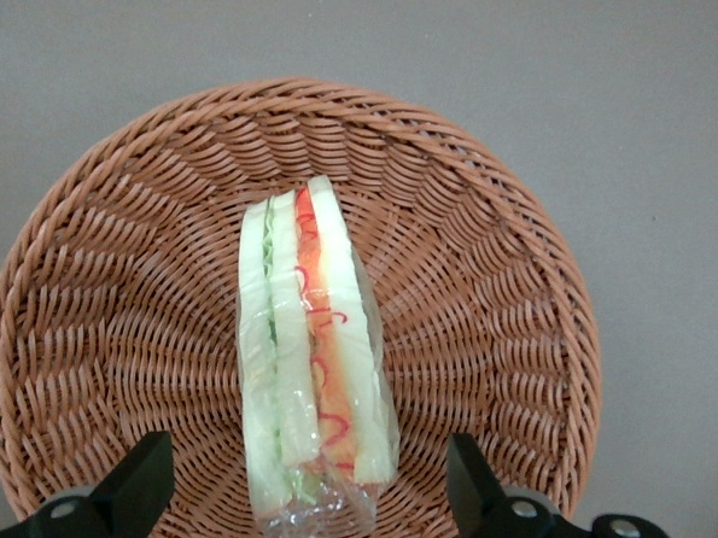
Which of the sandwich or the basket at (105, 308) is nearest the gripper's fingertips?
A) the basket
B) the sandwich
B

